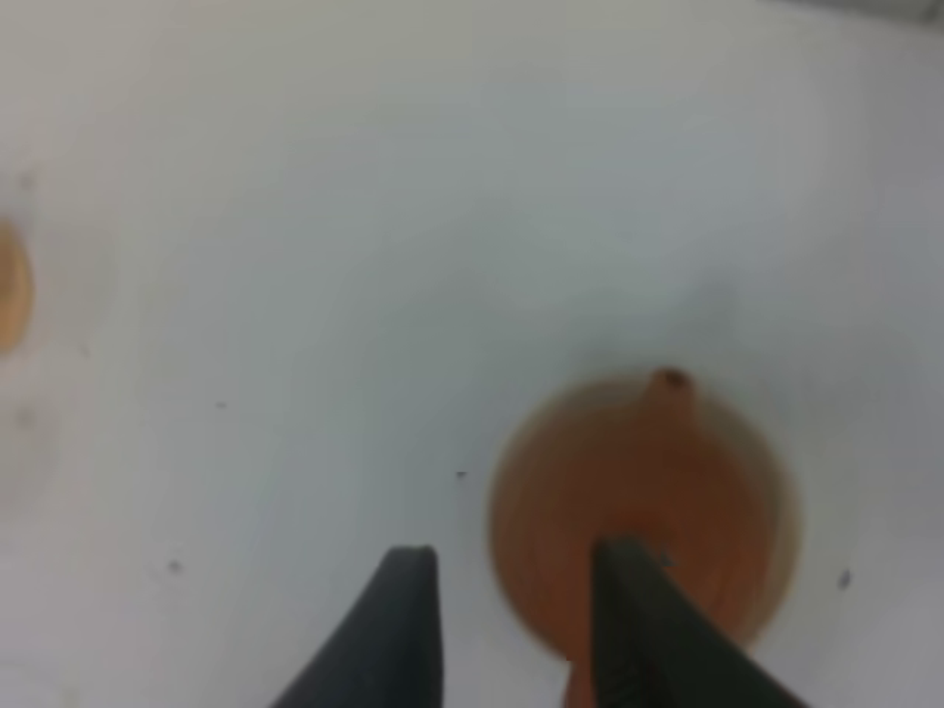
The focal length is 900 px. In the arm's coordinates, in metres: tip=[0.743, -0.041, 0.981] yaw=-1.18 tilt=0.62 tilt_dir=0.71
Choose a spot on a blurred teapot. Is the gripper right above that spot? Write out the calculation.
Blurred teapot: at (651, 494)
Where the gripper would land: (581, 545)
Gap right in the image ≈ 0.023 m
Gap up in the image ≈ 0.016 m
Image right, in the arm's axes = (cos(yaw), sin(yaw)) = (cos(-1.18), sin(-1.18)) = (0.381, -0.925)
Image up, in the arm's axes = (-sin(yaw), cos(yaw)) = (0.925, 0.381)
Move = gap right * image right + gap up * image up = 0.023 * (0.381, -0.925) + 0.016 * (0.925, 0.381) = (0.024, -0.015) m
Target = tip + move = (0.743, -0.041) + (0.024, -0.015) = (0.767, -0.056) m
Length of the move = sqrt(0.024^2 + (-0.015)^2) = 0.028 m
Lined up (within 0.02 m)? 0.028 >= 0.02, so no
